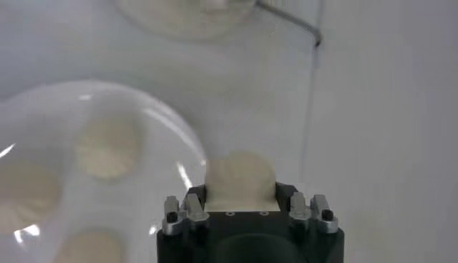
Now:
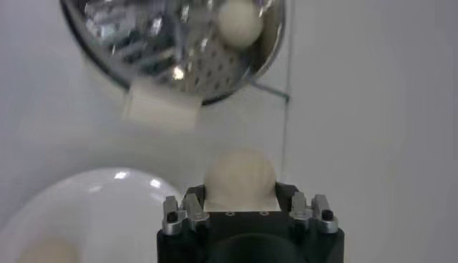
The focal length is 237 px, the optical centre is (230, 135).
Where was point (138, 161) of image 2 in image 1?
[140, 85]
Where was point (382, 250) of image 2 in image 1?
[447, 202]
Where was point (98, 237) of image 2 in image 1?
[86, 169]
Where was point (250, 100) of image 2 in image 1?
[276, 36]
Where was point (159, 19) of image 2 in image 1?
out of view
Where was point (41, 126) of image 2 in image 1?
[15, 19]
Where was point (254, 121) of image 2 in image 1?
[279, 60]
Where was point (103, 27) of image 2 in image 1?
out of view
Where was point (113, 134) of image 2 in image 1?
[111, 47]
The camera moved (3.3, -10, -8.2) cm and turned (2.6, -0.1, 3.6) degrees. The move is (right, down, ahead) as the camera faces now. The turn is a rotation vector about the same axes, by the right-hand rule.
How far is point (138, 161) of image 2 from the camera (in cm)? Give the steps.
In image 1: (140, 85)
Lens distortion: small
Corrected for the turn = (140, 85) rotated by (-2.6, 0.1, -3.6) degrees = (139, 102)
Parallax in y = 102 - 161 = -59 px
Pixels from centre = 102 - 135 = -33 px
Depth = (focal length × move down - pixels from centre × move ahead) / parallax = (237 × (-10) - (-33) × (-8.2)) / (-59) = (-2370 - 270.6) / (-59) = -2640.6 / (-59) = 44.8 cm
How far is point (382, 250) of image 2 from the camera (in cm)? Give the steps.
In image 1: (447, 202)
Lens distortion: small
Corrected for the turn = (447, 202) rotated by (-2.6, 0.1, -3.6) degrees = (455, 200)
Parallax in x = 455 - 382 = 73 px
Pixels from centre = 455 - 230 = 225 px
Depth = (focal length × move right - pixels from centre × move ahead) / parallax = (237 × 3.3 - 225 × (-8.2)) / 73 = (782.1 - (-1845)) / 73 = 2627.1 / 73 = 36.0 cm
